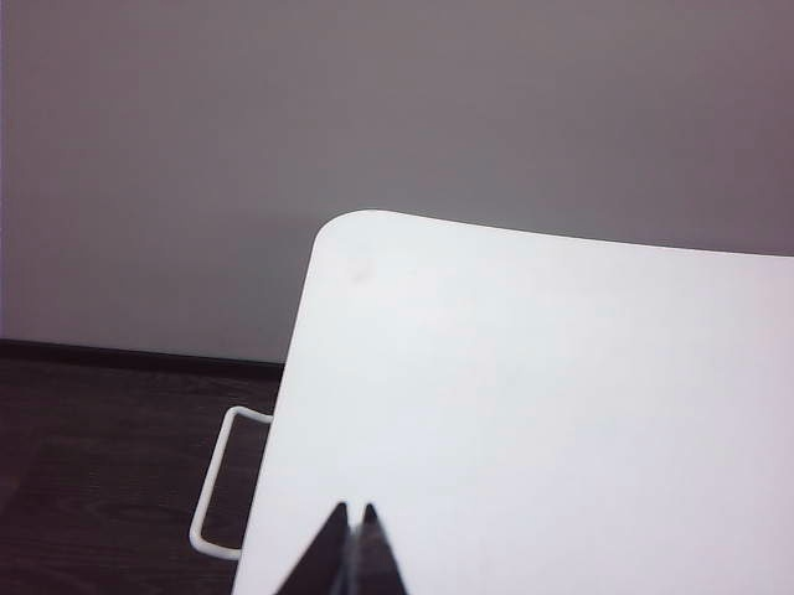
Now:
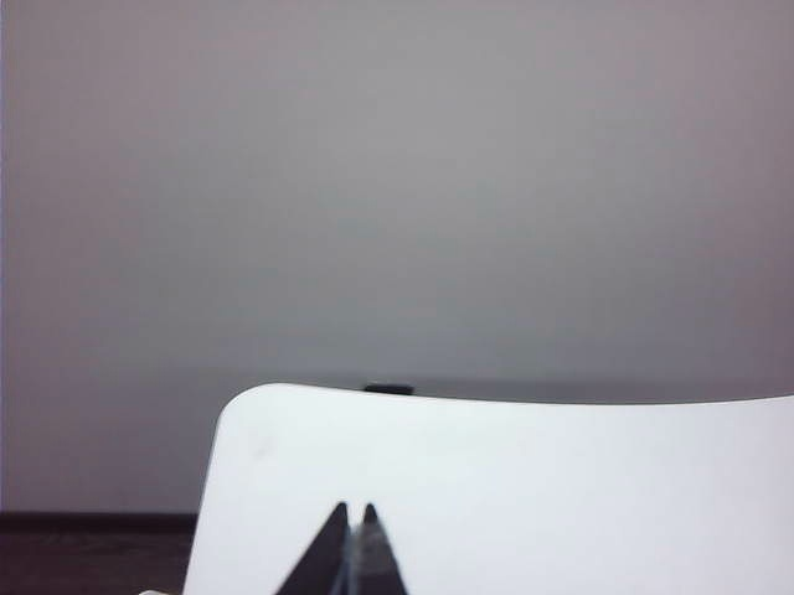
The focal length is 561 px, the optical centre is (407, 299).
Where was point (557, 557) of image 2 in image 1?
[716, 414]
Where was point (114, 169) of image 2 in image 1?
out of view
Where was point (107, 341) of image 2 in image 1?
[199, 180]
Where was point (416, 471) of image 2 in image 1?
[538, 309]
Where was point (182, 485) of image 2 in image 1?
[277, 335]
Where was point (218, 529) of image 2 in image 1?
[315, 348]
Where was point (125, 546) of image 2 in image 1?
[225, 388]
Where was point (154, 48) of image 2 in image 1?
out of view
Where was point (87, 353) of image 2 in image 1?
[180, 193]
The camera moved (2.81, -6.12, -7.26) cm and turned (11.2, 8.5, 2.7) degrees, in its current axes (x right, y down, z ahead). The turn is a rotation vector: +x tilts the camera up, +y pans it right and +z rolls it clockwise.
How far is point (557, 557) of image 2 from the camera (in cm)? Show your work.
Match in image 1: (716, 414)
Lens distortion: small
Corrected for the turn = (716, 414) rotated by (-11.2, -8.5, -2.7) degrees = (636, 509)
Disparity in x = 636 − 557 = 79 px
Pixels from centre = 636 − 407 = 229 px
Depth = (focal length × move right − pixels from centre × move ahead) / disparity = (561 × 2.81 − 229 × (-7.26)) / 79 = (1576.41 − (-1662.54)) / 79 = 3238.95 / 79 = 41.0 cm
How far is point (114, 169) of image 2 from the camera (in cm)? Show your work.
Match in image 1: out of view, so can't triangulate
Estimated depth ≈ 72.2 cm
